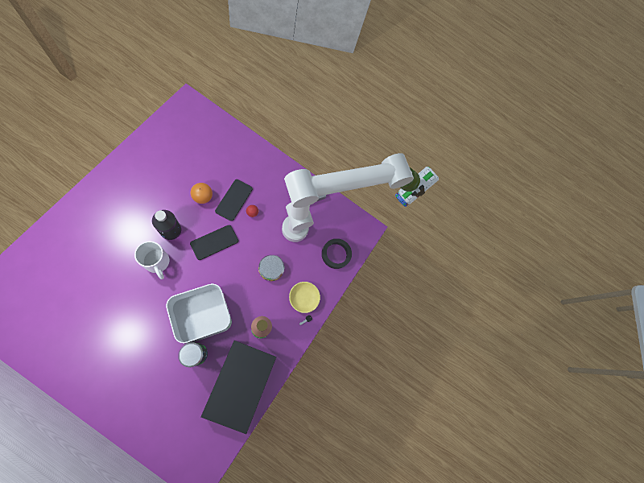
Please verify whether the lens is less than 2 m from the phone @ column 214, row 242.
yes
From where the camera is, is the bottle @ column 261, row 327 the more distant one compared to the point at column 220, row 294?
no
Please compare the point at column 375, row 151 and the point at column 204, row 287 and say which is nearer to the camera.
point at column 204, row 287
dist the point at column 204, row 287 to the bottle @ column 261, row 327 (meters)? Leave out the unit.
0.25
As seen in the photo, which lies farther from the camera: the mug @ column 151, row 257 or the point at column 319, row 176?
mug @ column 151, row 257
I want to know how far the point at column 183, row 243 is from the camera. Give it in meters. Leave out the unit.
1.22
